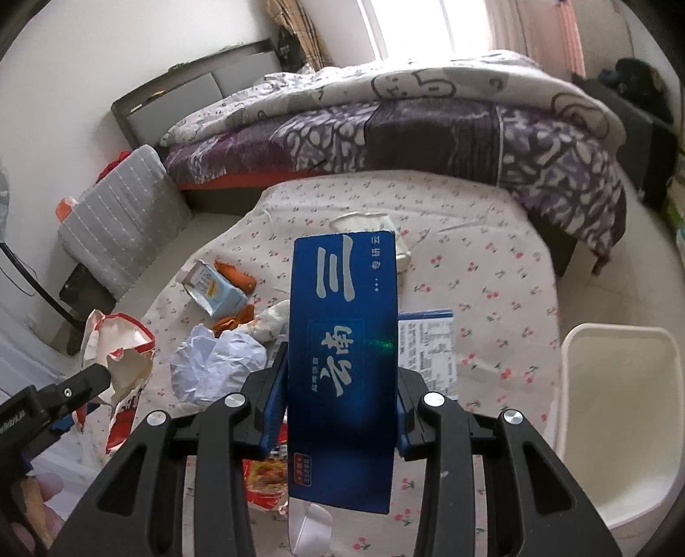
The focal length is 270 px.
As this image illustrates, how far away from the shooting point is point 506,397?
0.190 metres

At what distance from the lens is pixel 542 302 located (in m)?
0.230

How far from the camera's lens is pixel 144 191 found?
1.029 m

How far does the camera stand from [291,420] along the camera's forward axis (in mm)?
91

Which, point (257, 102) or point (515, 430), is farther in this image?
point (257, 102)

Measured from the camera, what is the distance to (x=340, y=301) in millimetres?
96

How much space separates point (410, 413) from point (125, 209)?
4.741ft

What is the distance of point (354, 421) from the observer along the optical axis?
0.279ft

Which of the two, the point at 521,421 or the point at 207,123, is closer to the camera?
the point at 521,421

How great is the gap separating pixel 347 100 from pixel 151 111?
4.651ft

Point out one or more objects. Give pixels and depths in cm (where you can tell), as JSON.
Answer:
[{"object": "dark blue box", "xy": [345, 344], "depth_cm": 9.2}, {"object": "white bin", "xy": [619, 414]}, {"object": "bed", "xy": [384, 122], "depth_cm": 47.6}, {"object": "printed sheet", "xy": [432, 344], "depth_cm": 22.9}]

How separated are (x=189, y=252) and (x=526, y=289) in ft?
4.050

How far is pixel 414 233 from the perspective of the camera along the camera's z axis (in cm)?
34.4

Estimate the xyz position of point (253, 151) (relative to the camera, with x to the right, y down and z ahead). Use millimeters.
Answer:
(-262, -378, 703)

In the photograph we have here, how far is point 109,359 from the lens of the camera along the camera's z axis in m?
0.121

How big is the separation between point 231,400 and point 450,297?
10.02 inches

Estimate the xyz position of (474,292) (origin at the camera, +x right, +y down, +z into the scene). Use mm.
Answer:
(145, 15, 269)

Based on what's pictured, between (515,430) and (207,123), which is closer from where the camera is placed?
(515,430)
